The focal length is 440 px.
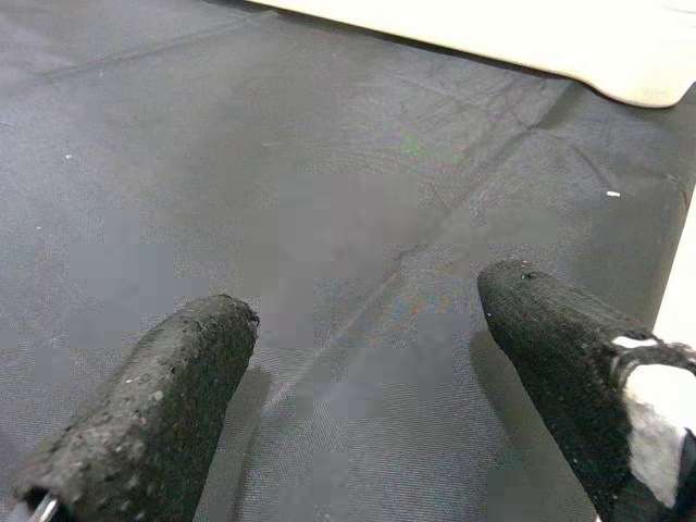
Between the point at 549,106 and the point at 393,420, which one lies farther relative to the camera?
the point at 549,106

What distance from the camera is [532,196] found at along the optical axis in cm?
18.5

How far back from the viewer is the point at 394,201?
0.178 m

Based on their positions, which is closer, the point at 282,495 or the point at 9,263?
the point at 282,495

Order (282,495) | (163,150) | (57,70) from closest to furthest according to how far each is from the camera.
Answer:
(282,495) < (163,150) < (57,70)

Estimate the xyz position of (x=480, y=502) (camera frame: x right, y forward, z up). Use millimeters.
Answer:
(31, 104, -58)

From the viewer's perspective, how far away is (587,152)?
8.28 inches

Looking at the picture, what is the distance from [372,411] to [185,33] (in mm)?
271

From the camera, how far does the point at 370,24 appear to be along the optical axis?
1.027 ft

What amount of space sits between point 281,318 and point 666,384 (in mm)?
104

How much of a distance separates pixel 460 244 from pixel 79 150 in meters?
0.167

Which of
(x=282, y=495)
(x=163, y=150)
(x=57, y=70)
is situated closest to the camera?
(x=282, y=495)

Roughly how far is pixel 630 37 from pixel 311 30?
0.191 m

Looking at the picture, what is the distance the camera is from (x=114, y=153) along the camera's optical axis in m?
0.193

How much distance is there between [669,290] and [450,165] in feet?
0.315

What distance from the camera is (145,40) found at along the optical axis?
0.887 ft

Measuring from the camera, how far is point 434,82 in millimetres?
253

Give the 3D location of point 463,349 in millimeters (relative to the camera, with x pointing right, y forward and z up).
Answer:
(34, 133, -27)

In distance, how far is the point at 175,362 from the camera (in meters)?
0.069

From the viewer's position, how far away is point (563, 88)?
0.836 ft

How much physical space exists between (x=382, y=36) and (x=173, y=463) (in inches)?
11.53

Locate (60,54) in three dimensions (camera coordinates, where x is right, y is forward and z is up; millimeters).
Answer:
(-166, 251, 118)

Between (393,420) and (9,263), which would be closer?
(393,420)
